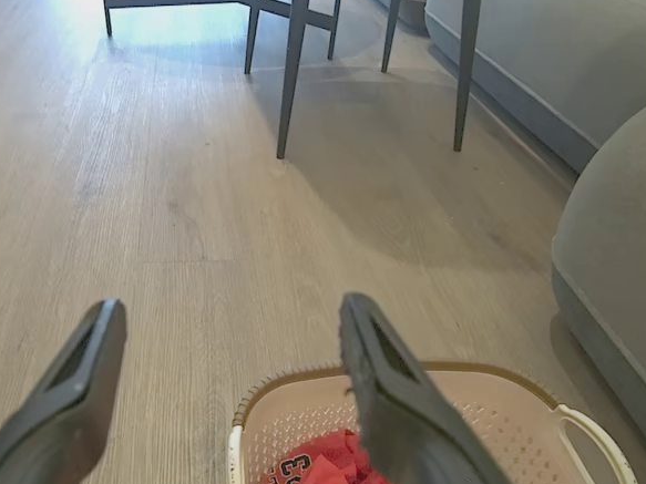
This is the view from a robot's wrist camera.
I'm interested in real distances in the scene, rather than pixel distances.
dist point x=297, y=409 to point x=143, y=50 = 1399 mm
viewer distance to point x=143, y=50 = 1582 mm
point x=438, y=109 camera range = 1401 mm
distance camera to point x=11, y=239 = 846 mm
